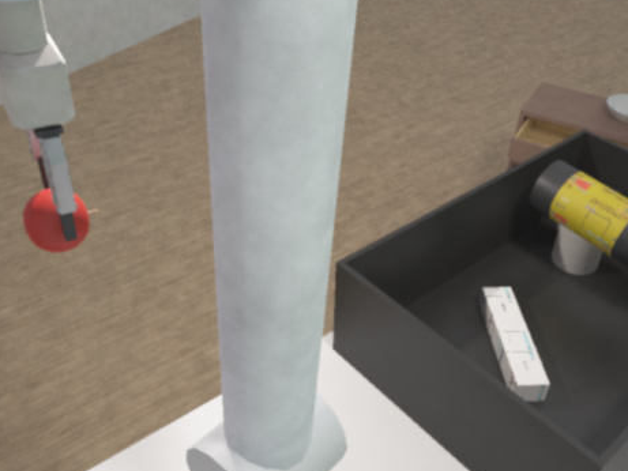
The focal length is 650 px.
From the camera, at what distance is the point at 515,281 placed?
1082mm

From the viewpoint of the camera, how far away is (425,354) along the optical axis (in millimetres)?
780

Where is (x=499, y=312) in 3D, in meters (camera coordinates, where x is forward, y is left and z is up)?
(0.972, -0.283, -0.117)

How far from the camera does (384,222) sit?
2599 mm

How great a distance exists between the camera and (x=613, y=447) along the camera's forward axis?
636mm

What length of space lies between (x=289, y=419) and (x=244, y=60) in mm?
301

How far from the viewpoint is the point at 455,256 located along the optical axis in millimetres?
1059

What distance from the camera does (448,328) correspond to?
99.5cm

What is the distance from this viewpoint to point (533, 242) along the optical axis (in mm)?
1165

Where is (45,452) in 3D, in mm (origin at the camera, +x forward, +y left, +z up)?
(1779, 711, -580)

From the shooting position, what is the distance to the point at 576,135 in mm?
1142

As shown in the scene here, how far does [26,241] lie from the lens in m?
2.49

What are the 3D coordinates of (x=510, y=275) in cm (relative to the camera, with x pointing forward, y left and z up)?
(109.3, -33.7, -6.9)
